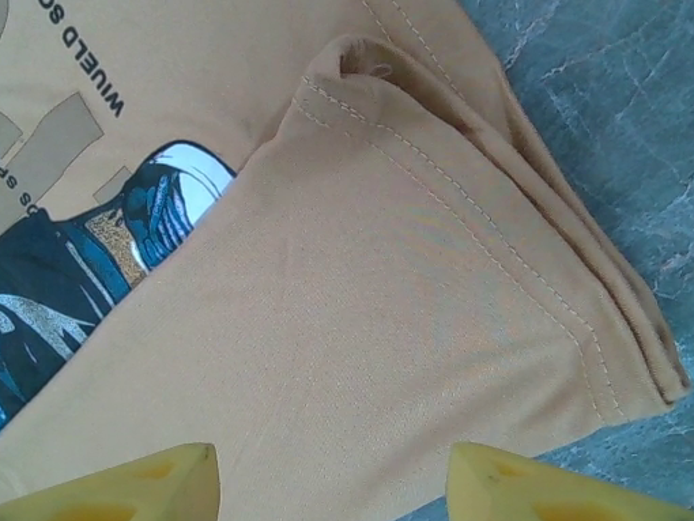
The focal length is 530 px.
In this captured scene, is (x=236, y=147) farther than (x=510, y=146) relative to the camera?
Yes

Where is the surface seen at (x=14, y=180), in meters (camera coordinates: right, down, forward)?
(-0.125, -0.030, 0.194)

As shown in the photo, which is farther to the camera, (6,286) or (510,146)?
(6,286)

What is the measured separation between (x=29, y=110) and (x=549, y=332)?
0.186 m

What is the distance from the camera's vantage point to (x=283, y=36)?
0.148 meters

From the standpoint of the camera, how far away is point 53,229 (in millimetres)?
194

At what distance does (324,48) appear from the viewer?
0.470ft

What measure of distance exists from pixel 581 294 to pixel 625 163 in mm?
34

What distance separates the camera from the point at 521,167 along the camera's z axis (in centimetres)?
13.6

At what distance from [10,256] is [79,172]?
0.177ft

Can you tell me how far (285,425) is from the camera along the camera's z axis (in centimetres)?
18.7

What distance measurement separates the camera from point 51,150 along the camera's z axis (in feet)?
0.607

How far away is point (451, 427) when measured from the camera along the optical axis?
0.166 m

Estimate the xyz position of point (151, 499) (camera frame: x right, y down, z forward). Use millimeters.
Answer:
(-26, 32, 68)

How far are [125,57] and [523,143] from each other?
4.84 inches

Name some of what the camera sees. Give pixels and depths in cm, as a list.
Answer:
- orange-brown t-shirt (366, 286): 16.1 cm
- grey table (598, 82): 12.8 cm

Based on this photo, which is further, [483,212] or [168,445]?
[168,445]

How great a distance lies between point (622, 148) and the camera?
5.11 inches
